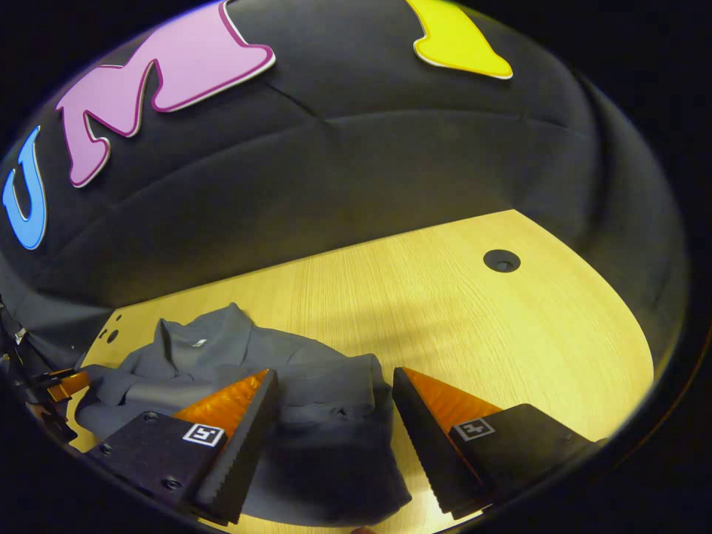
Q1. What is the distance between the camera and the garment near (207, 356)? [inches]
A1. Roughly 9.8 in.

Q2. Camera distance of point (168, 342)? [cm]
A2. The camera is 28.1 cm from point (168, 342).

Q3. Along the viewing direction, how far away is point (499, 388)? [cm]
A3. Approximately 15.4 cm.

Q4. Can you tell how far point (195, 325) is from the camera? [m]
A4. Estimated at 0.306 m.

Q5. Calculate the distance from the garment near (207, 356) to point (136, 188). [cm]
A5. About 28.8 cm, straight-line.

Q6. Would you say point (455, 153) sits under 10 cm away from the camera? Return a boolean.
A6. false

